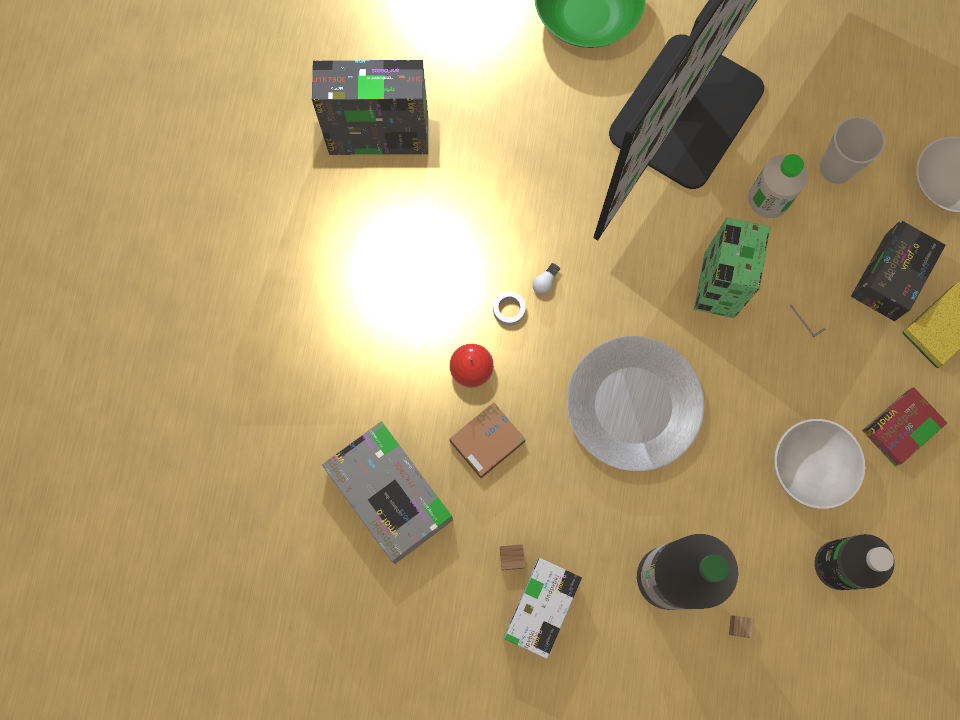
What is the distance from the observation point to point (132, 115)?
1.68 metres

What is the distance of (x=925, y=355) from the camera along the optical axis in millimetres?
1594

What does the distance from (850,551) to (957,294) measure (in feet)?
1.47

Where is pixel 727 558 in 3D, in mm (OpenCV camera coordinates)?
(290, 232, 1272)

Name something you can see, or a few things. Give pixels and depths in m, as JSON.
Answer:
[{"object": "plate", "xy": [635, 403], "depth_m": 1.577}, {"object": "monitor", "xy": [669, 99], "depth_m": 1.337}]

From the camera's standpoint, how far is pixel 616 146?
1.67 metres

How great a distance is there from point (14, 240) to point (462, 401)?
71.8 cm

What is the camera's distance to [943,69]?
1706 mm

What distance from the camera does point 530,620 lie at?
1434mm

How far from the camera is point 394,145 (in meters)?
1.64

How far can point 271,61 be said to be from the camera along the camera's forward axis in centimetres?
170.5

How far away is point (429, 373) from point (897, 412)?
2.207 feet

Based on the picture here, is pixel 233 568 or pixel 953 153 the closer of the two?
pixel 233 568

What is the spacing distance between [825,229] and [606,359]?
396mm

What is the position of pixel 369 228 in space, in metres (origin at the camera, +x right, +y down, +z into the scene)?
(-0.167, -0.199, 1.641)

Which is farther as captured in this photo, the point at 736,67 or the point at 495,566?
the point at 736,67

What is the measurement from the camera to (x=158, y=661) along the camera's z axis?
4.907 feet
